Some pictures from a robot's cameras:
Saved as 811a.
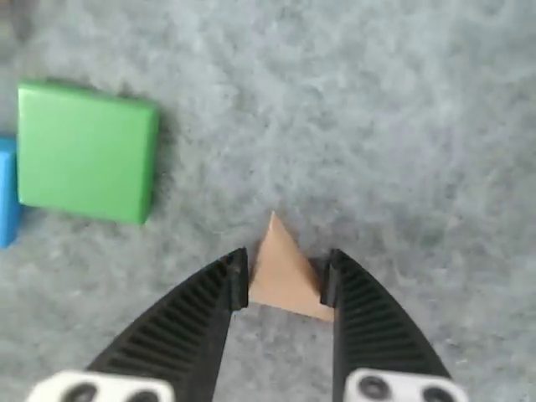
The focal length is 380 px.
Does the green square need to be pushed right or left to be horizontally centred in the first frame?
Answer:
right
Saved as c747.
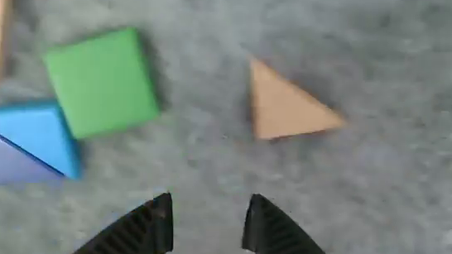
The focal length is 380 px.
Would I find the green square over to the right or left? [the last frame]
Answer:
left
